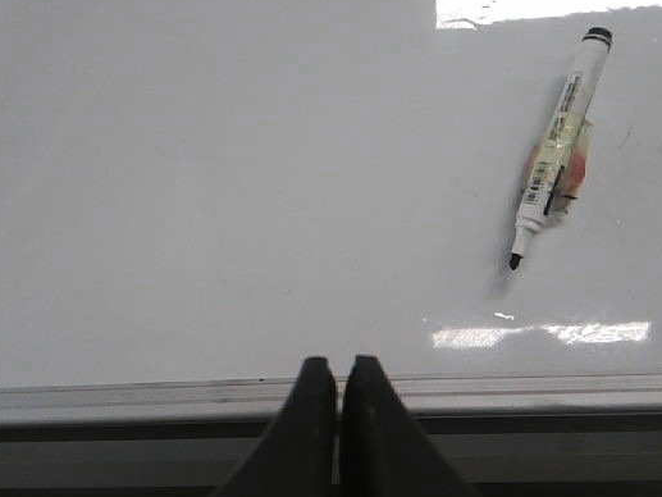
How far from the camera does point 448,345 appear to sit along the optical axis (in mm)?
326

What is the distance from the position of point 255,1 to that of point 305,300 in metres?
0.185

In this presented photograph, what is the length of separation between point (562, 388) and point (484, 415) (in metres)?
0.041

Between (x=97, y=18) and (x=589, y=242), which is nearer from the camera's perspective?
(x=589, y=242)

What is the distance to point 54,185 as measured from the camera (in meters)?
0.360

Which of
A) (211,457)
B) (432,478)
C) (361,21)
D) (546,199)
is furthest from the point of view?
(361,21)

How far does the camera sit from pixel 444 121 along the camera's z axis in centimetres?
35.1

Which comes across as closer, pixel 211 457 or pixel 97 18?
pixel 211 457

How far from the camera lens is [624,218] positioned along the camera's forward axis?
1.089ft

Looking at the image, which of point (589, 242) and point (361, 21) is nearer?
point (589, 242)

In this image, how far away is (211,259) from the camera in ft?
1.128

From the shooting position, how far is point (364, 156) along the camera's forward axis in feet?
1.150

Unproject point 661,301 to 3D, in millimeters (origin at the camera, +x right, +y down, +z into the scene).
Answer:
(168, 27, 322)

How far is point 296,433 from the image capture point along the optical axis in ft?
0.281

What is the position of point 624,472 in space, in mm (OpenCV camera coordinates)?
(159, 121, 348)

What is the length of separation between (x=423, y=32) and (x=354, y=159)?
0.088m

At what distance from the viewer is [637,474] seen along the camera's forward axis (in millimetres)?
349

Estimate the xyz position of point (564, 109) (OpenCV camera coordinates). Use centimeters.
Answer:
(12.0, -7.2, 32.2)

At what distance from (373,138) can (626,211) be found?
140 mm

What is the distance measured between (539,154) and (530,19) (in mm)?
94

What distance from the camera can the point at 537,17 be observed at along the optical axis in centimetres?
36.1

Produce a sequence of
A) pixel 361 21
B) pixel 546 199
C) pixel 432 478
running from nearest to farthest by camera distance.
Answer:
pixel 432 478, pixel 546 199, pixel 361 21

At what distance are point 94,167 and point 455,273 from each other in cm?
21.1
